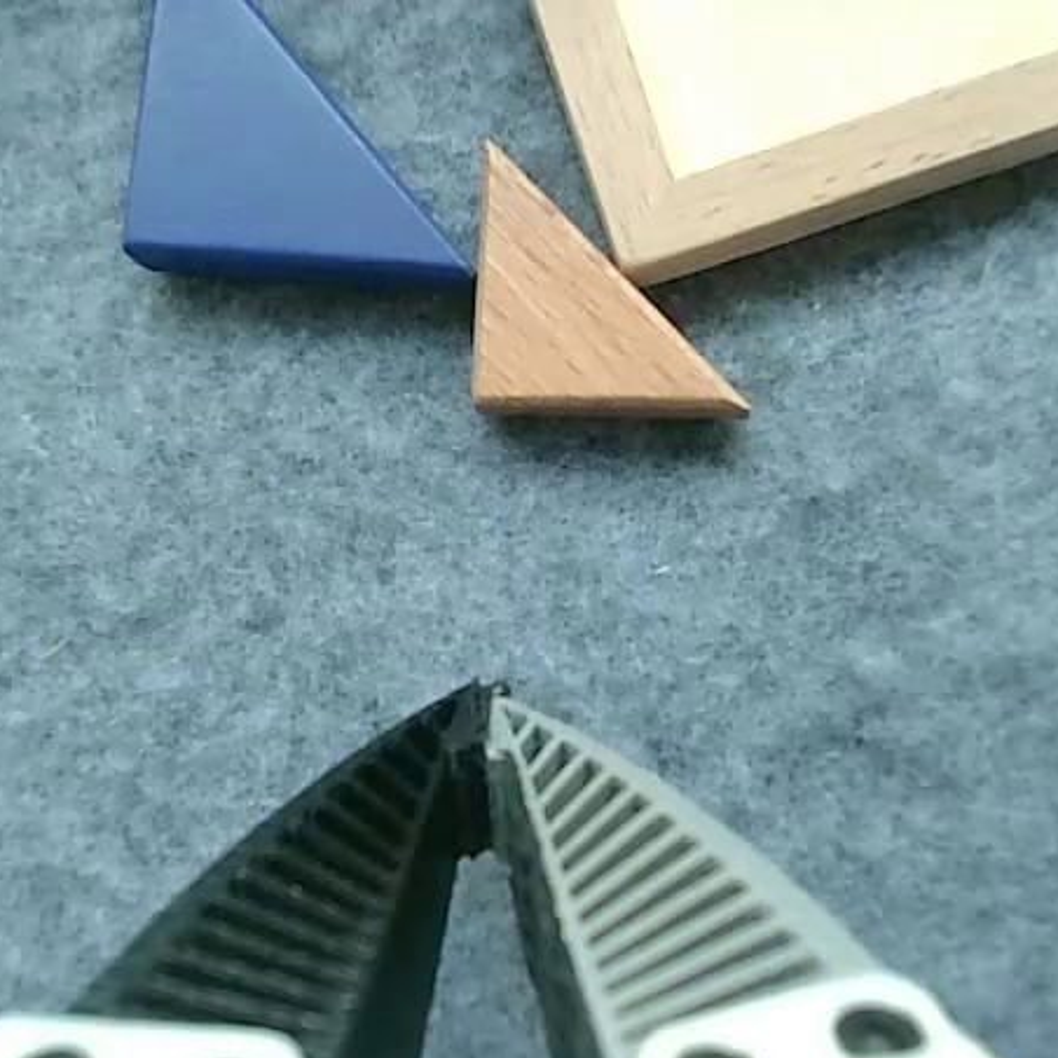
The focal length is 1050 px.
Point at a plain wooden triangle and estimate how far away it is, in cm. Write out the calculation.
Position in the image: (567, 321)
Endpoints: (484, 408), (621, 274)
Size in the image = √((621 − 484)² + (408 − 274)²) = 192 px
Actual size ≈ 2.3 cm
Distance from the camera = focal length × actual size / size in the image = 1050 × 2.3 / 192 = 12.6 cm
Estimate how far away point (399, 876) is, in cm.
9.7
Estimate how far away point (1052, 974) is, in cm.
12.5
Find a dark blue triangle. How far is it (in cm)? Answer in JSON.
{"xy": [263, 153], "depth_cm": 13.7}
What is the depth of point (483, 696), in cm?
13.2
